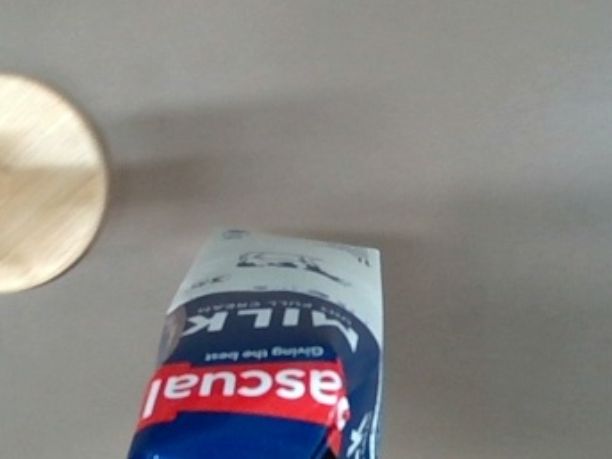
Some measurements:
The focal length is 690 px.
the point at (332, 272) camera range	0.21 m
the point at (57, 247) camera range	0.39 m
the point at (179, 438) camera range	0.13 m
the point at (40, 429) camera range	0.41 m
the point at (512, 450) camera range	0.41 m
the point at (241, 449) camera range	0.12 m
